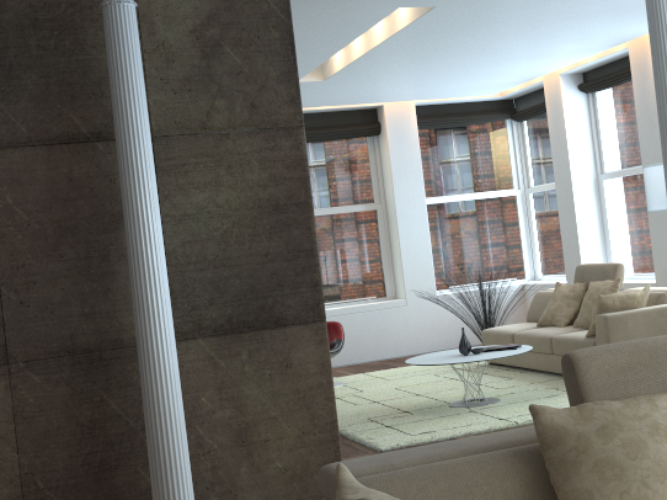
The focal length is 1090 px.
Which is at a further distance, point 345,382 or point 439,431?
point 345,382

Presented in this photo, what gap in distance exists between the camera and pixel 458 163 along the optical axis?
534 inches

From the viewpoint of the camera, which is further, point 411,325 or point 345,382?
point 411,325

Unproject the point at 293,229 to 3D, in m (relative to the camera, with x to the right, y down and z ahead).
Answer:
(-0.20, -0.10, 5.60)

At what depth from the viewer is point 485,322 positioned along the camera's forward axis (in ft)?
39.0

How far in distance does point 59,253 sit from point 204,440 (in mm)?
1146

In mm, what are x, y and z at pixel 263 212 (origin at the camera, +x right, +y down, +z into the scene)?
(-349, -191, 5560)

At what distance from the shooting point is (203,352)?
546cm

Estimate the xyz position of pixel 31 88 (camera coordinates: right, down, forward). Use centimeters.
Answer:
(-142, -77, 527)

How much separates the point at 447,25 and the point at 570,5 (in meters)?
0.96

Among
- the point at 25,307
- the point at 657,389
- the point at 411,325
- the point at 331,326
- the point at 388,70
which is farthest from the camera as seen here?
the point at 411,325

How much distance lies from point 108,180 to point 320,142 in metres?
7.85

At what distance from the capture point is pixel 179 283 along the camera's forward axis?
214 inches

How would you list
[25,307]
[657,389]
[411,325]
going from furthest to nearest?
1. [411,325]
2. [25,307]
3. [657,389]

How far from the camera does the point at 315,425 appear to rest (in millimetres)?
5601

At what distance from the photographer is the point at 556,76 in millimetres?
11939

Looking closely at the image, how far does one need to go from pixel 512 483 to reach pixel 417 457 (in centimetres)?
30

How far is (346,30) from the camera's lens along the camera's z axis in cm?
825

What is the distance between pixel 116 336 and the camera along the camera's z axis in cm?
535

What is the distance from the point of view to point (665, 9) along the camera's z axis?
233 inches

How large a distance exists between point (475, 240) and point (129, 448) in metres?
8.72

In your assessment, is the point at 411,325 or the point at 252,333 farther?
the point at 411,325

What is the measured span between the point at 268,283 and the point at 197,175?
65 centimetres
